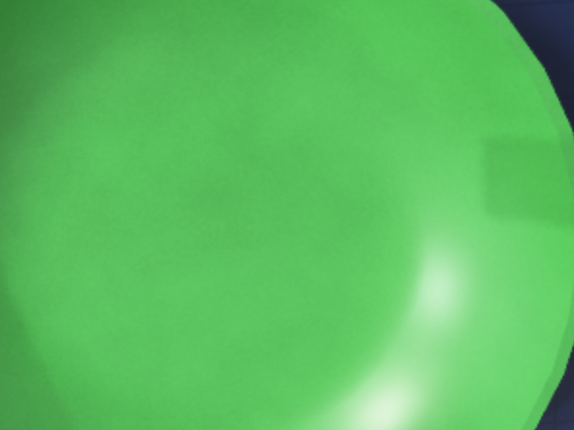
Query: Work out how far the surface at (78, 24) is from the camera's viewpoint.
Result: The camera is 0.200 m from the surface at (78, 24).
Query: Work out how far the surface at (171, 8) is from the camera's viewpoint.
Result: The camera is 0.203 m from the surface at (171, 8).
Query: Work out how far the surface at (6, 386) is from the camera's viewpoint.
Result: The camera is 0.225 m from the surface at (6, 386).
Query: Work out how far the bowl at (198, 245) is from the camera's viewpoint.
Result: The camera is 0.228 m from the bowl at (198, 245).
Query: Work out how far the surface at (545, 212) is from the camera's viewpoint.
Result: The camera is 0.208 m from the surface at (545, 212).
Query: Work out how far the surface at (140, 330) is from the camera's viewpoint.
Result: The camera is 0.233 m from the surface at (140, 330).
